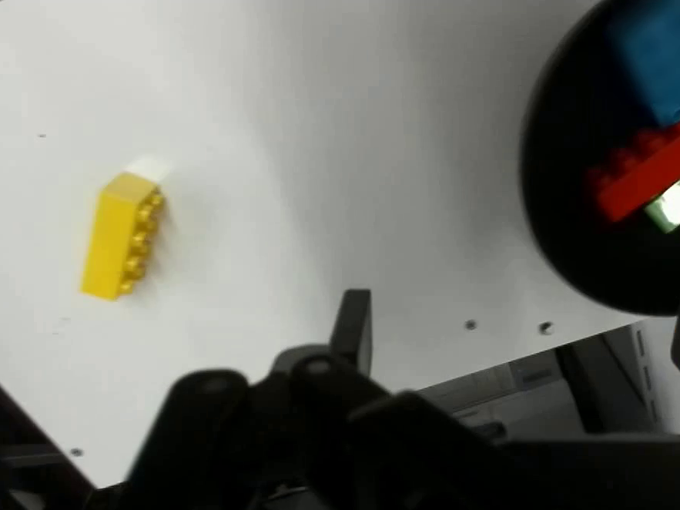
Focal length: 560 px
For the log: distance between the yellow block at x=129, y=202 and the blue block at x=657, y=31? A rough figure will do. 27 centimeters
I'd like the real length of the yellow block at x=129, y=202, please. A rough figure will do. 7 centimeters
